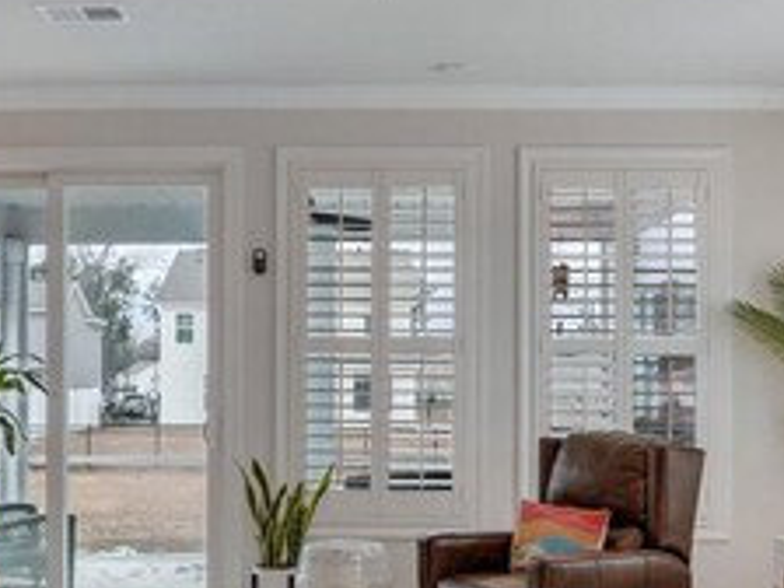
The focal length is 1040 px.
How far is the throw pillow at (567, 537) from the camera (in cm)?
413.7
